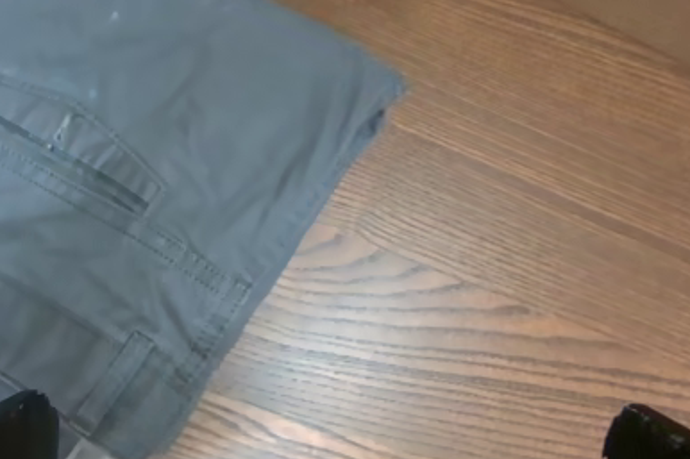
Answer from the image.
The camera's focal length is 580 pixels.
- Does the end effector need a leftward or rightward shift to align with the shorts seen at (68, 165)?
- left
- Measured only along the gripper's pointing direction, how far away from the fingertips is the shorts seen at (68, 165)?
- about 20.4 cm
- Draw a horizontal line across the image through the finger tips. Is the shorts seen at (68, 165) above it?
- yes
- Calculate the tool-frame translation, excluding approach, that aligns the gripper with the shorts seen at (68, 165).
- 13.5 cm left, 3.2 cm down
